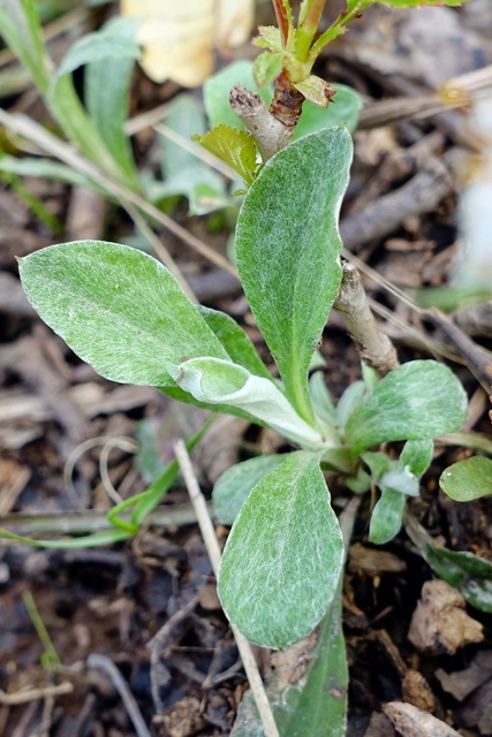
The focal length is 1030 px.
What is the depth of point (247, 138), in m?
0.14
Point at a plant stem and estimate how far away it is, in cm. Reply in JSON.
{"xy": [363, 323], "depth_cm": 15.9}
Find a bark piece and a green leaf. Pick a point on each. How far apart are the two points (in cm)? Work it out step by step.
Bark piece: at (443, 621), depth ≈ 16.4 cm
Green leaf: at (294, 250), depth ≈ 15.3 cm
Difference across the image ≈ 6.3 cm
Depth difference = 16.4 - 15.3 = 1.1 cm
Distance = √(difference across the image² + depth difference²) = √(6.3² + 1.1²) = 6.4 cm
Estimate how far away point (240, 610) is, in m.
0.15
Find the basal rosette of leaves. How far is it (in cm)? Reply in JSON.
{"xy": [236, 380], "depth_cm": 15.6}
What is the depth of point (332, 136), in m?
0.14
